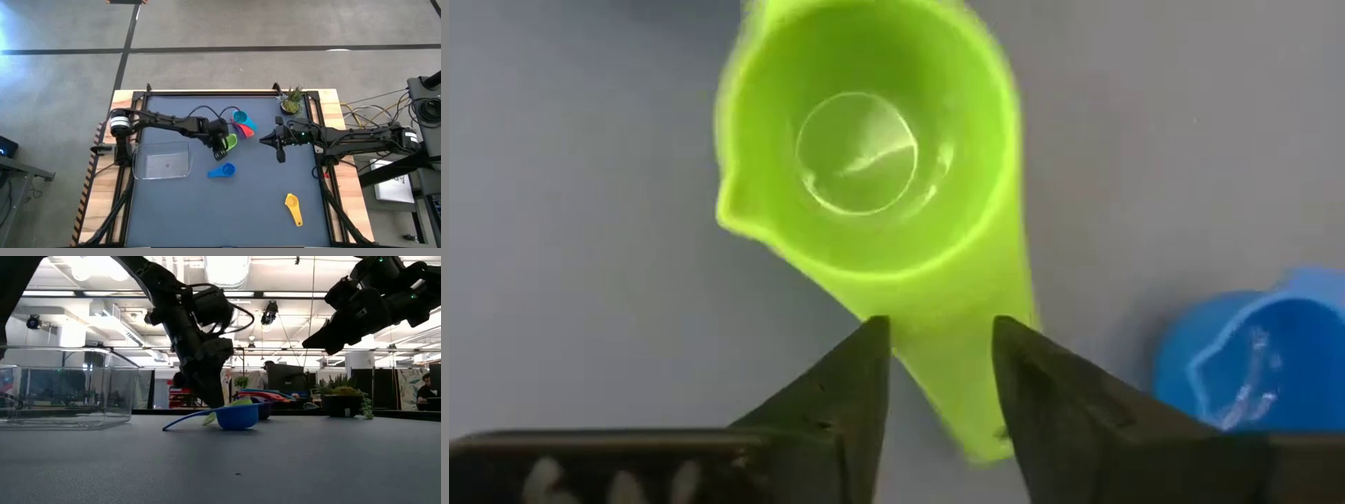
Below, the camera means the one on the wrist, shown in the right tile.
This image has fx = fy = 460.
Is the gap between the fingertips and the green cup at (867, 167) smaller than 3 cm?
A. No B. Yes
A

